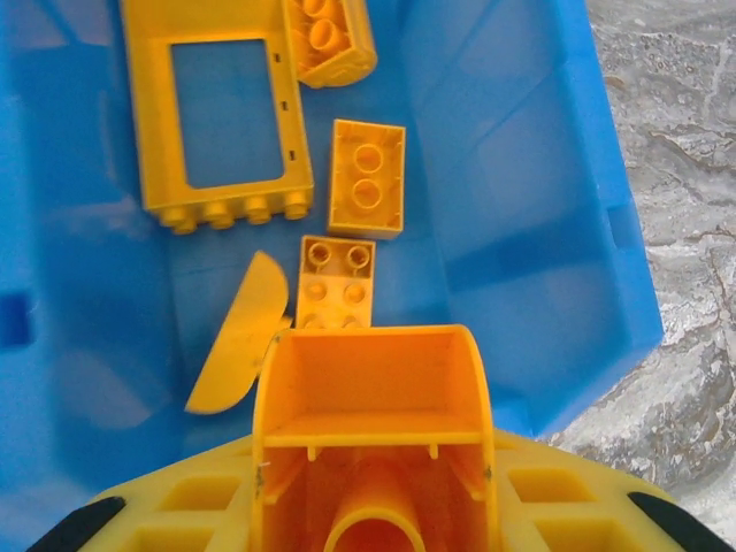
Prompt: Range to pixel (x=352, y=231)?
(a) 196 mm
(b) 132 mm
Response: a

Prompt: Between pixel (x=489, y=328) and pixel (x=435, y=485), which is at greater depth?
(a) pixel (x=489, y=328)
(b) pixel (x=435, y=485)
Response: a

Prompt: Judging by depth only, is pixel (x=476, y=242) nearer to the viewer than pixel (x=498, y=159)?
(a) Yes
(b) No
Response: b

